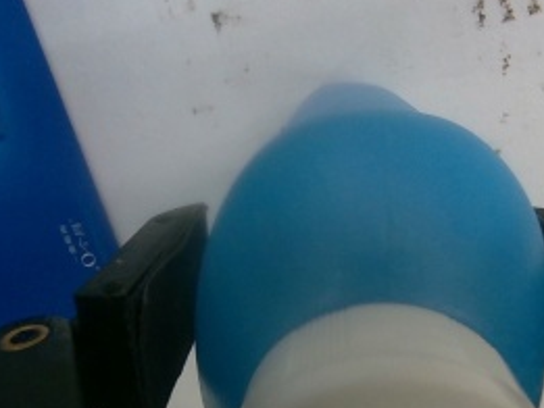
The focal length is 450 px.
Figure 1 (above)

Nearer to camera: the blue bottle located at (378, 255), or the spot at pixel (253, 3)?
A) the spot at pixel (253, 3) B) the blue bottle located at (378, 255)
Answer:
B) the blue bottle located at (378, 255)
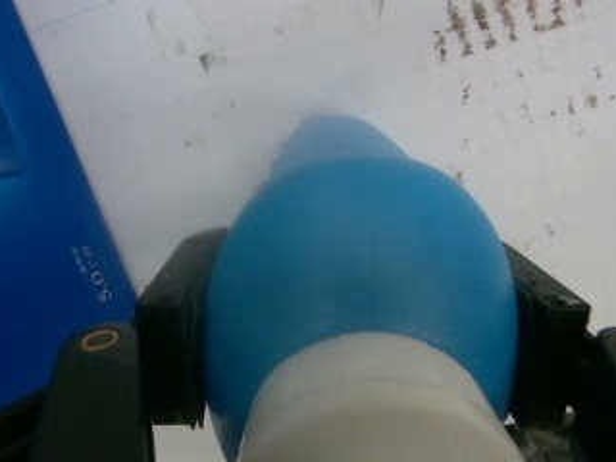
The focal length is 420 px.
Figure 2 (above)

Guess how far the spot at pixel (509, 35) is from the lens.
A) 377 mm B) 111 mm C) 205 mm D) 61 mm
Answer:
C) 205 mm
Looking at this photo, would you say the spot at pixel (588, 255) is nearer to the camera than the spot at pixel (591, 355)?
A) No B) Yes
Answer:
A) No
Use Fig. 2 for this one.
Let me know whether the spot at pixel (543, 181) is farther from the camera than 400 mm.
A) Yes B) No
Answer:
B) No
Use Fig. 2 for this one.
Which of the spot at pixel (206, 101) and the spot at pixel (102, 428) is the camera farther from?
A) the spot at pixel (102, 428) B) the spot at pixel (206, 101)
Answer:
B) the spot at pixel (206, 101)
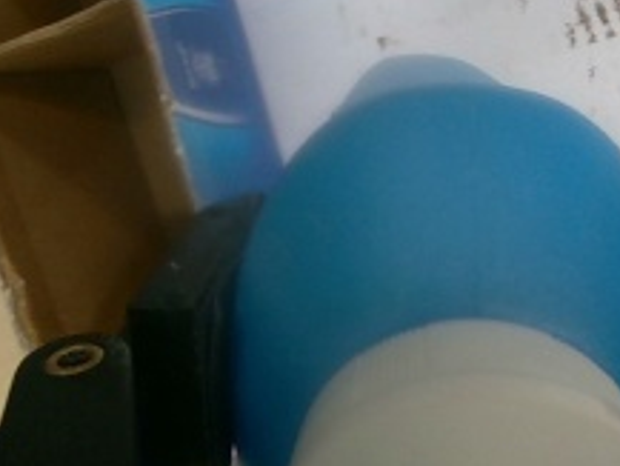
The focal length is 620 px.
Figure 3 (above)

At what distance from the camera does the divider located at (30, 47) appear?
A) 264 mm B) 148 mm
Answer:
A) 264 mm
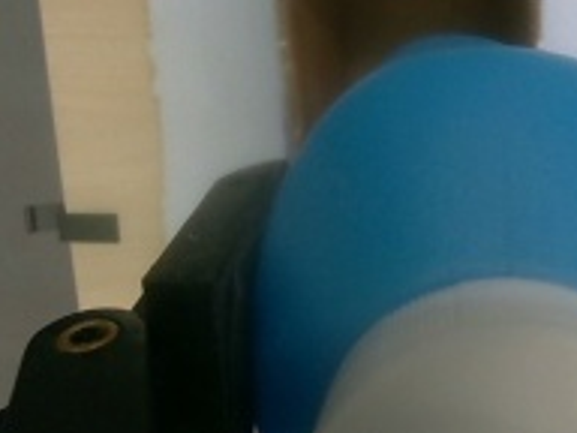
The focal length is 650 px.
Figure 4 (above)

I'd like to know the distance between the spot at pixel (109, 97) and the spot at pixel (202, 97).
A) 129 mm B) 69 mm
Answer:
B) 69 mm
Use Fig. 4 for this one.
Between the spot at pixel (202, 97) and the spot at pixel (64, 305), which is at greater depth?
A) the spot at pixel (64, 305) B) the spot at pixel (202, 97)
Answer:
A) the spot at pixel (64, 305)
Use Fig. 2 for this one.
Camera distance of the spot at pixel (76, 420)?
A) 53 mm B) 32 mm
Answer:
A) 53 mm
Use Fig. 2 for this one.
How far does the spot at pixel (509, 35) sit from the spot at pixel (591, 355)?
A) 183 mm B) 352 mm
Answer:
A) 183 mm
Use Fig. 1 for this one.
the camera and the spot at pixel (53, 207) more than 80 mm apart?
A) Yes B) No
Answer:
A) Yes
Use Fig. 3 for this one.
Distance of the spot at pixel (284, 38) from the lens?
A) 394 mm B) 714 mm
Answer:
A) 394 mm
